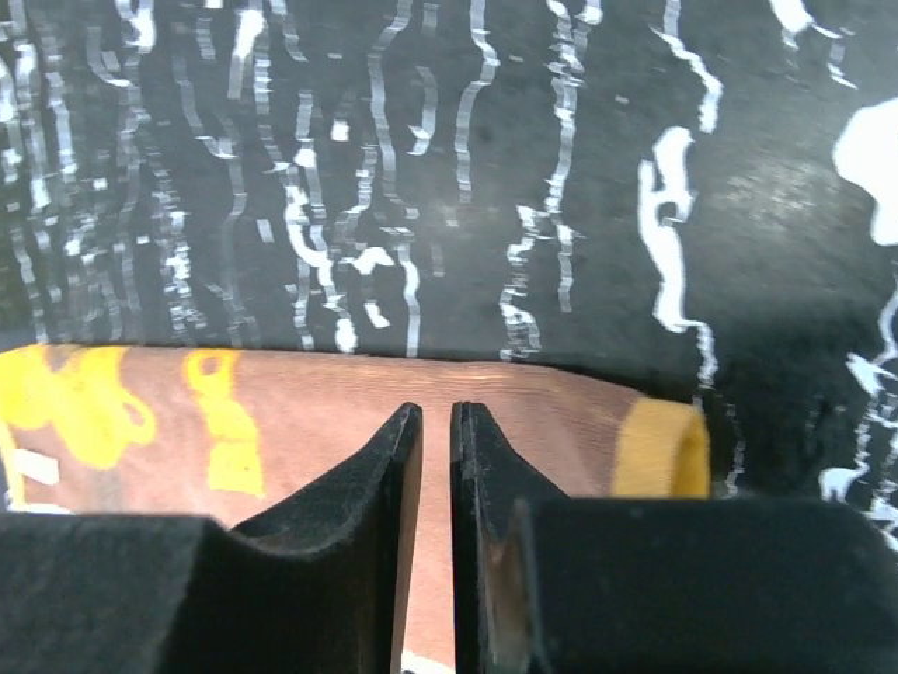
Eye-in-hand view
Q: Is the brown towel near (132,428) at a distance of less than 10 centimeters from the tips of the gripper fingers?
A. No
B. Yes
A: A
